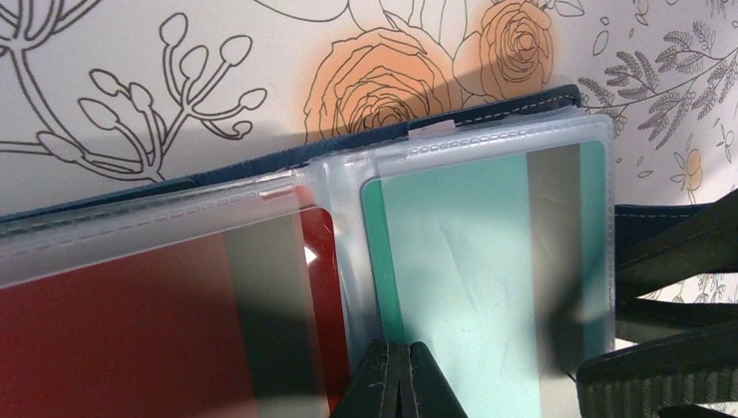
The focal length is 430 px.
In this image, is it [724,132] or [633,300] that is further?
[724,132]

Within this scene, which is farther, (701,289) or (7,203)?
(701,289)

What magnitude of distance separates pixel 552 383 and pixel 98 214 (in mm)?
103

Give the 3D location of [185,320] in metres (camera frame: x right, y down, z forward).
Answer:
(-0.029, 0.018, 0.069)

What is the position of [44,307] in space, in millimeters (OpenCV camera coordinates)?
(-44, 13, 61)

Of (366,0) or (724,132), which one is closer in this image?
(366,0)

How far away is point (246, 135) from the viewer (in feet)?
0.26

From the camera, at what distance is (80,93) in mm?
66

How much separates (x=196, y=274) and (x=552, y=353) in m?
0.08

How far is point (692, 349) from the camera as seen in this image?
7.9 centimetres

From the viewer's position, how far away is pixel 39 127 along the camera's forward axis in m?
0.06

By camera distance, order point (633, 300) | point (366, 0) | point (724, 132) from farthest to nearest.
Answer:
1. point (724, 132)
2. point (633, 300)
3. point (366, 0)

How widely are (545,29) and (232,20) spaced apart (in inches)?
3.07

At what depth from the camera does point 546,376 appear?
4.07 inches

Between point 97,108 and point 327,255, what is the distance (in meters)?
0.04

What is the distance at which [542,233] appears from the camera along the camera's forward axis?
9.4cm

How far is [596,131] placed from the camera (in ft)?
0.30

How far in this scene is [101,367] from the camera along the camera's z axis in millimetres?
65

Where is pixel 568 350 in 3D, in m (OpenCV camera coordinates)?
(0.049, 0.035, 0.104)

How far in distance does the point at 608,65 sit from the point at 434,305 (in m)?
0.09

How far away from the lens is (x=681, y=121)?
0.15 meters

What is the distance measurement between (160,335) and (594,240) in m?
0.09

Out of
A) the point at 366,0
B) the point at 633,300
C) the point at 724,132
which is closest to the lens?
the point at 366,0
